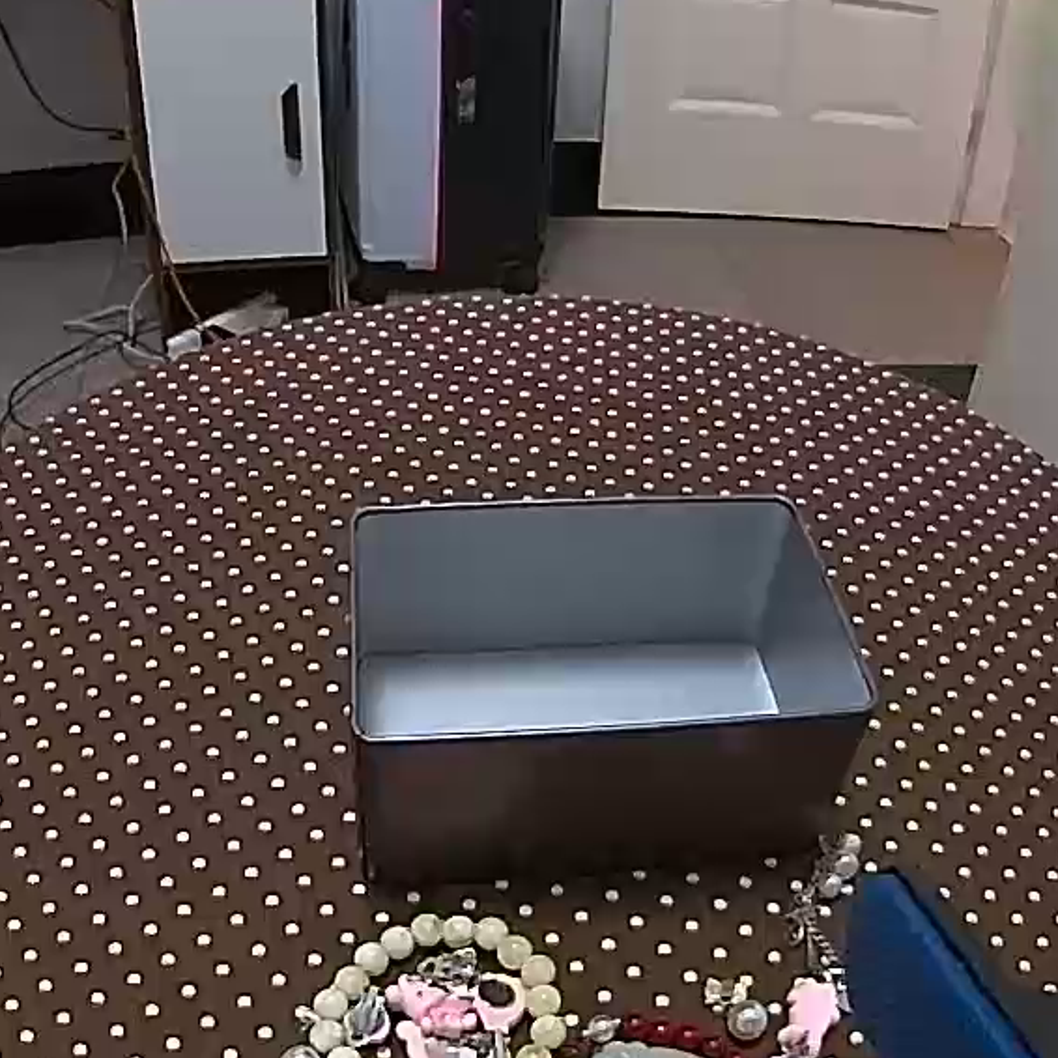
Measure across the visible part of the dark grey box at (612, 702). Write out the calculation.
True size ≈ 11.1 cm
Opposite edges: (600, 501), (622, 864)
Size in the image = √((622 - 600)² + (864 - 501)²) = 364 px
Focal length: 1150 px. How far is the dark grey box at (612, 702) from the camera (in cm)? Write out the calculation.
Distance from the camera = focal length × true size / size in the image = 1150 × 11.1 / 364 = 35.1 cm
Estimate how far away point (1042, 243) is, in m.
1.236
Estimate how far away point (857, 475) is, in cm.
46.4
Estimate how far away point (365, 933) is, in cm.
30.8
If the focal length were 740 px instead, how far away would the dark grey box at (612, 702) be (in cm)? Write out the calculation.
Distance from the camera = focal length × true size / size in the image = 740 × 11.1 / 364 = 22.6 cm
